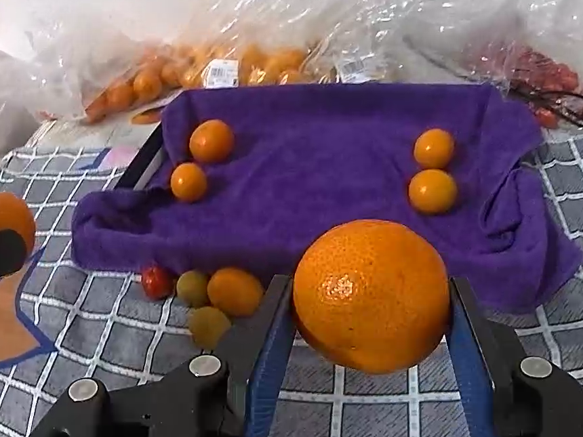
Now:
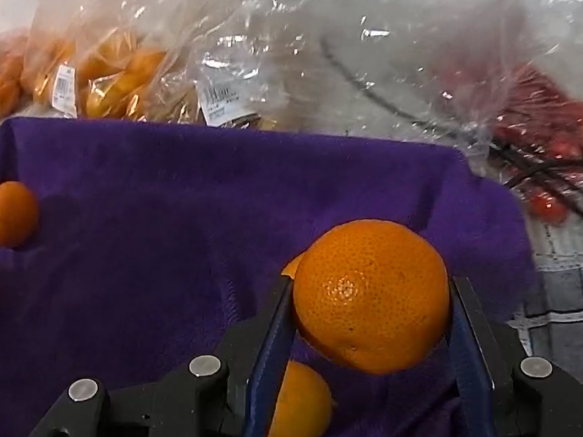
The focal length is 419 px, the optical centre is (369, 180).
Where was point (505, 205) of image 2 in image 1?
[521, 108]
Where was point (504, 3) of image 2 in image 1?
[507, 9]
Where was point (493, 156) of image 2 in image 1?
[512, 92]
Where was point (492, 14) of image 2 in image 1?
[503, 13]
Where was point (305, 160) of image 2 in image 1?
[412, 96]
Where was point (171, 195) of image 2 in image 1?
[328, 125]
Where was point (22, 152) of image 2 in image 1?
[202, 109]
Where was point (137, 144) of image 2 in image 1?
[303, 97]
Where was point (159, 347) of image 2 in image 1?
[346, 190]
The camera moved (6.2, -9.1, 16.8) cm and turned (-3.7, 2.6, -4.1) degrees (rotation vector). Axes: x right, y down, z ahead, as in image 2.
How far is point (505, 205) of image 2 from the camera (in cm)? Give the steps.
In image 1: (521, 108)
Lens distortion: too large to triangulate
Depth ≈ 18.7 cm
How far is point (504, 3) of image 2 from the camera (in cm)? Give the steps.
In image 1: (507, 9)
Lens distortion: too large to triangulate
Depth ≈ 15.5 cm
